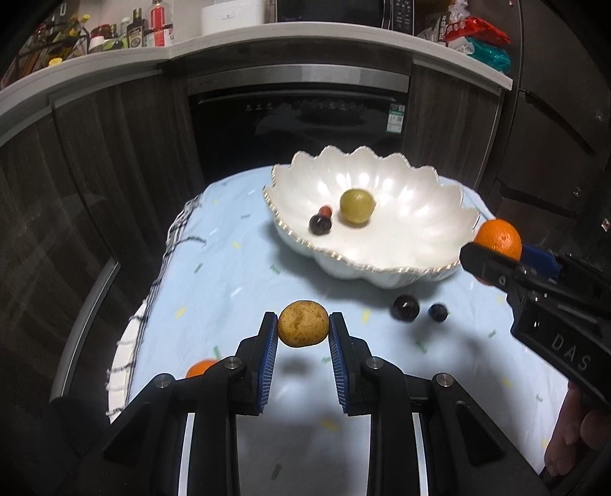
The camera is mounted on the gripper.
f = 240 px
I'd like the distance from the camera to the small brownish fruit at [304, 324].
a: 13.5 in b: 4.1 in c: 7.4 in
b
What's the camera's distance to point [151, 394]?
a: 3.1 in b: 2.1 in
b
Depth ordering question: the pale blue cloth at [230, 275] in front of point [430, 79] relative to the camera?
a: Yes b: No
a
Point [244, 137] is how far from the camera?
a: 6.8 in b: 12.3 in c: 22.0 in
c
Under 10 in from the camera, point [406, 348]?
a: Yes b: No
a
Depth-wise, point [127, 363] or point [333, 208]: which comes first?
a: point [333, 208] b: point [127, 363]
b
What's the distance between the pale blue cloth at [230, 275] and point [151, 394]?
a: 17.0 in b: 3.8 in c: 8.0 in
c
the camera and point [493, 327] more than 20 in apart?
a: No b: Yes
a
